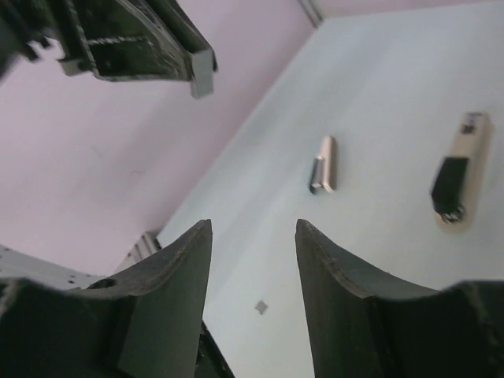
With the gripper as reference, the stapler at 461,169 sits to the right.
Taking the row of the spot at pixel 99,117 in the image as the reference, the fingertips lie below it.
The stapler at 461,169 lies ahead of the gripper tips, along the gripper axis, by 14.2 cm.
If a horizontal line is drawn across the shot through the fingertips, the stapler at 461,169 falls above it.
